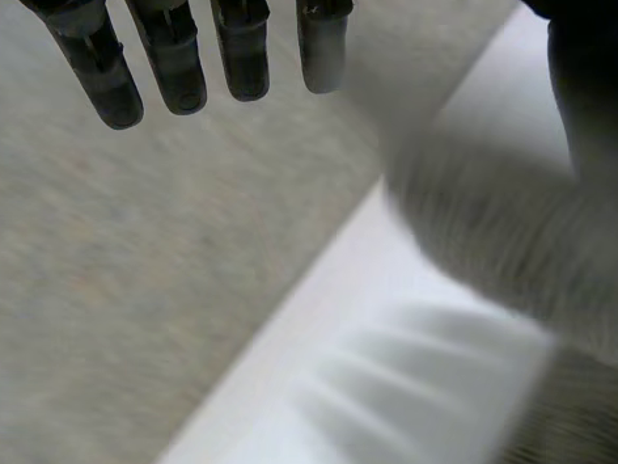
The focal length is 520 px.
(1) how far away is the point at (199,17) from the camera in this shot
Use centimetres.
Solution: 52.4
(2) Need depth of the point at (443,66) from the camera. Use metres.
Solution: 0.611
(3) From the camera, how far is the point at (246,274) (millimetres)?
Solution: 526
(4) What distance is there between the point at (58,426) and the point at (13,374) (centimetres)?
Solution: 6.1
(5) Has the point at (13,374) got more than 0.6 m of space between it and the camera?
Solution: No.
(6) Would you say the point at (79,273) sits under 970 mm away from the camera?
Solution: Yes.
